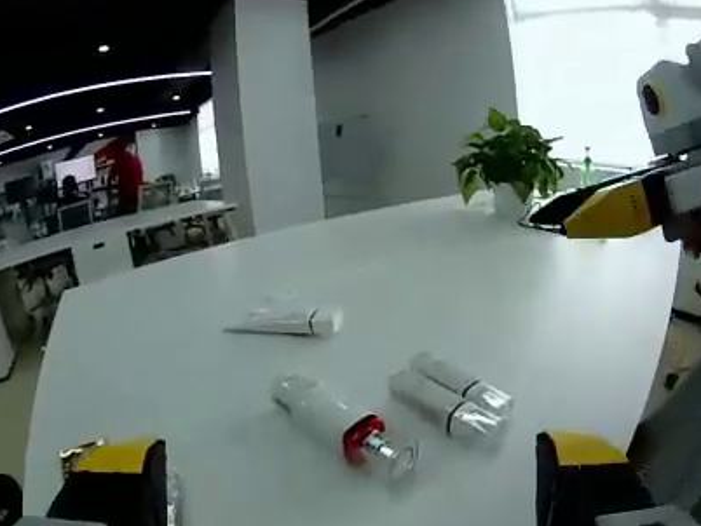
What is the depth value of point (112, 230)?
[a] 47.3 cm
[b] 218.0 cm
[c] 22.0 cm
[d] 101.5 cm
[b]
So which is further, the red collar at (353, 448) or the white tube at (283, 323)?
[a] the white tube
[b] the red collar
[a]
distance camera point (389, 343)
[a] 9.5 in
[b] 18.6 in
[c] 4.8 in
[b]
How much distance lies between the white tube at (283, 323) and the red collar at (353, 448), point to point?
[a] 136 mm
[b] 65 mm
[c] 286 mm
[c]
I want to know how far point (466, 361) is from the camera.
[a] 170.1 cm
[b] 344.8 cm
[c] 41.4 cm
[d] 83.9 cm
[c]
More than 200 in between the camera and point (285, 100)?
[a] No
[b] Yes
[a]
